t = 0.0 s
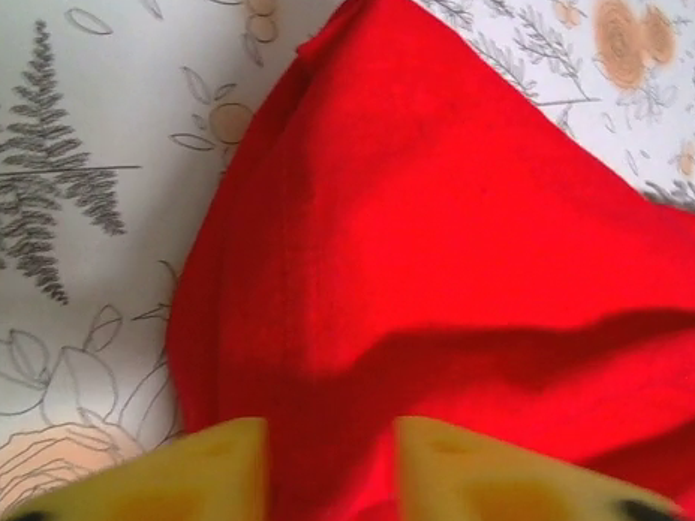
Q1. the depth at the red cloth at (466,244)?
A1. Roughly 0.18 m.

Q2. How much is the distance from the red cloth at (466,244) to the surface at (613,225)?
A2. Roughly 0.08 m.

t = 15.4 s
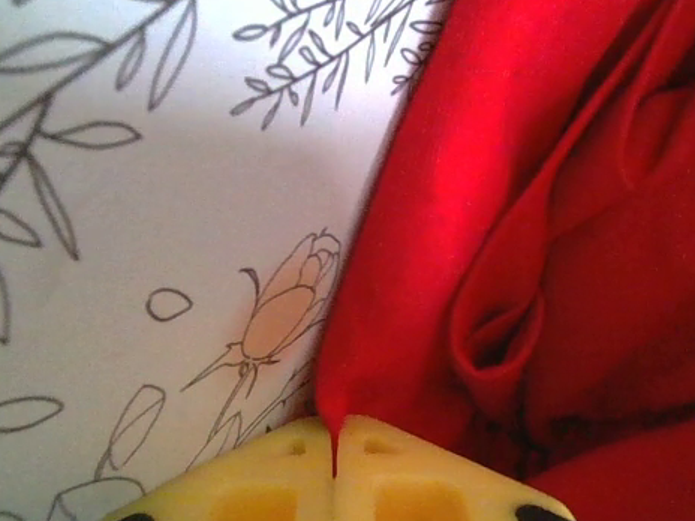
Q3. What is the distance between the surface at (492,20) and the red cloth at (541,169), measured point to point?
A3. Roughly 0.03 m.

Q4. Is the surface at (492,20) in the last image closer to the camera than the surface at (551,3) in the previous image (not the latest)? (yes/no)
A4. Yes.

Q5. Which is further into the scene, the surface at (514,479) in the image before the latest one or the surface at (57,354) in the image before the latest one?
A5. The surface at (57,354) in the image before the latest one.

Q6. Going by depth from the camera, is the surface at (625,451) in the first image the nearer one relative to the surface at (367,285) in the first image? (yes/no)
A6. No.

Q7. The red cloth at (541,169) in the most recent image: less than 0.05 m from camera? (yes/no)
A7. No.

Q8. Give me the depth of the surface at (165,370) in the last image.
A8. Roughly 0.06 m.

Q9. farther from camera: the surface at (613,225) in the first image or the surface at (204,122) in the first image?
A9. The surface at (613,225) in the first image.

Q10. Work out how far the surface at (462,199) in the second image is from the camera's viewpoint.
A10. Roughly 0.08 m.

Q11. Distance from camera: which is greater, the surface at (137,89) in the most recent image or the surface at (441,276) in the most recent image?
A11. The surface at (441,276) in the most recent image.

